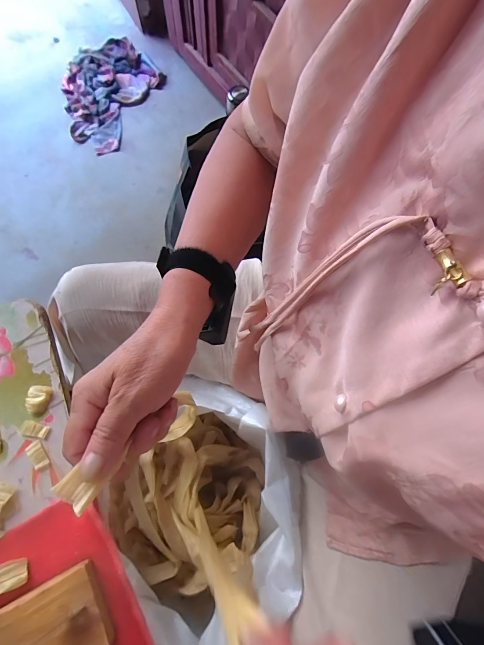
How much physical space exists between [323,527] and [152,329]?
1.036ft

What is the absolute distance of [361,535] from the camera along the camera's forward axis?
0.338m

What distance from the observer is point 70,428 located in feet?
0.680

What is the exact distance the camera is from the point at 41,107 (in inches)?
41.44

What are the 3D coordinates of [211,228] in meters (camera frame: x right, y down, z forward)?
(-0.025, -0.079, 0.261)

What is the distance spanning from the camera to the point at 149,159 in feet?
3.479

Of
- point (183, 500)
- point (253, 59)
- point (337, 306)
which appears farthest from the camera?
point (253, 59)

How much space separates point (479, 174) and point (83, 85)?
135.7 centimetres

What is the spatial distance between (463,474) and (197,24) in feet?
5.040

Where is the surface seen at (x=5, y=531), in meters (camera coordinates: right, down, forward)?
(-0.204, 0.180, 0.270)

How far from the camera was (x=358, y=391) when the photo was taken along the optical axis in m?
0.181

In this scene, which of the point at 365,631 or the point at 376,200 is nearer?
the point at 376,200

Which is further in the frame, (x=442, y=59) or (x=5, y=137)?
(x=5, y=137)

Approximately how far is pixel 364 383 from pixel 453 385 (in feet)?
0.140

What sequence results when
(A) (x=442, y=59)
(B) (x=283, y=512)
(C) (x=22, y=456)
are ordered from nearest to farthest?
1. (A) (x=442, y=59)
2. (C) (x=22, y=456)
3. (B) (x=283, y=512)

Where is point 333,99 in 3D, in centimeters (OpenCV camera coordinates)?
(5.1, -12.5, 17.6)

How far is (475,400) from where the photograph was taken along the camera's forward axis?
5.54 inches

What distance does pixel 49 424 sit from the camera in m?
0.301

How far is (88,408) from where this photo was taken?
8.04 inches

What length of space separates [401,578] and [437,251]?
1.182ft

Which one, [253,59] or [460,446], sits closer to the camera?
[460,446]

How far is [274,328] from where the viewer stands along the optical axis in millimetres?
240
